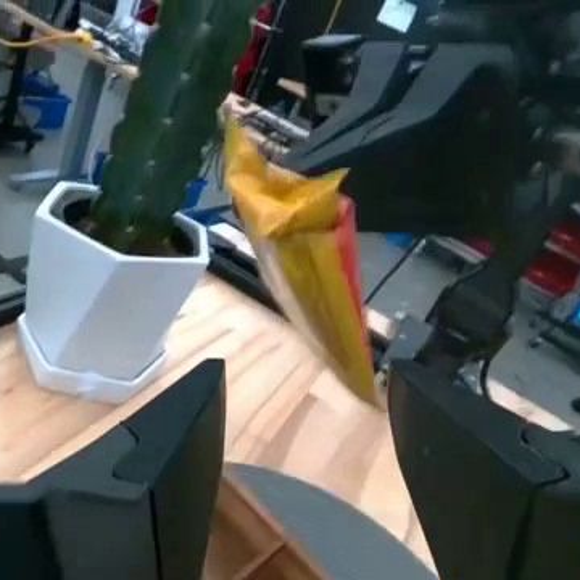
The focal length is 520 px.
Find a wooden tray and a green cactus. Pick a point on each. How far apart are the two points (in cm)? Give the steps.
Wooden tray: pixel (252, 550), depth ≈ 33.9 cm
Green cactus: pixel (166, 128), depth ≈ 35.0 cm
Gap across the image ≈ 28.4 cm
Depth gap = 35.0 - 33.9 = 1.1 cm
Straight-line distance = √(gap across the image² + depth gap²) = √(28.4² + 1.1²) = 28.4 cm
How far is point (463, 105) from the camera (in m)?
0.149
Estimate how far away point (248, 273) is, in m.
0.737
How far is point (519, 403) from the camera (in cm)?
73.9
